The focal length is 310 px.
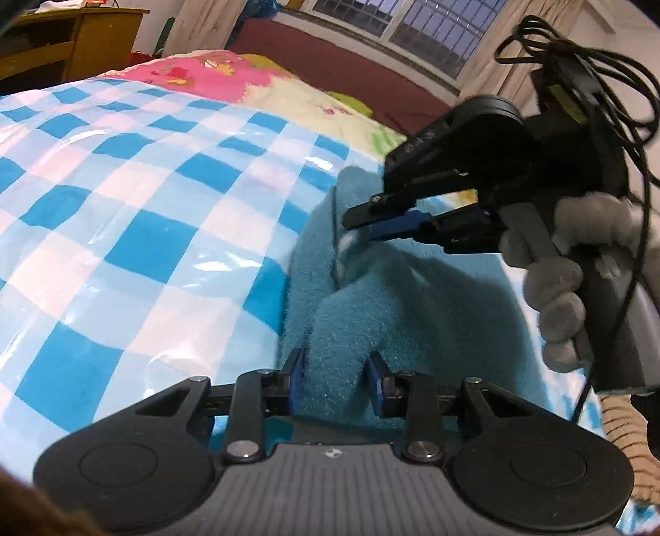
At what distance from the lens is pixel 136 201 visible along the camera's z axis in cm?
20.4

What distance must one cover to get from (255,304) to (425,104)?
6.765 feet

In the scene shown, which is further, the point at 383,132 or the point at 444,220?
the point at 383,132

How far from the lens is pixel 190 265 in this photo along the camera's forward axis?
19.1cm

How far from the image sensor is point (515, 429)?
0.061 m

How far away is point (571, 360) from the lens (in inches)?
3.97

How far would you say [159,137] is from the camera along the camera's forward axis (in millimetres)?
280

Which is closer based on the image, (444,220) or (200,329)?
(200,329)

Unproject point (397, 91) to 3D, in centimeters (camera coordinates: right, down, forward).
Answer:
(42.8, -127.0, 168.8)

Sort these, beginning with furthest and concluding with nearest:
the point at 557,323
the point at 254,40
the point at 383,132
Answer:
1. the point at 254,40
2. the point at 383,132
3. the point at 557,323

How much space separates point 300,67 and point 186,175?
189.0 cm

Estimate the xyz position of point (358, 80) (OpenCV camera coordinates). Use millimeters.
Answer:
(171, -1323, 1657)

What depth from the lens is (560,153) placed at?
0.105 m

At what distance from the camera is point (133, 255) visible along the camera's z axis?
0.178 metres

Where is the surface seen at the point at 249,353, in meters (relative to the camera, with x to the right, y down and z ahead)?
(-0.047, 0.038, 0.170)

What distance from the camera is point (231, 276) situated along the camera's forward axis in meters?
0.199

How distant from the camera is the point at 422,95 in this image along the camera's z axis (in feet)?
5.560

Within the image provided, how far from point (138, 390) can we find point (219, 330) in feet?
0.197

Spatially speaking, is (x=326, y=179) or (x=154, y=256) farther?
(x=326, y=179)

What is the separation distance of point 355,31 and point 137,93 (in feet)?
6.388

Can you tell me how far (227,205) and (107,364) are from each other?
0.162 metres

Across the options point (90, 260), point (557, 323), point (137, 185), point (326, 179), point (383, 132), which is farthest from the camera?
point (383, 132)

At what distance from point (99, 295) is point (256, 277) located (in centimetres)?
10.8
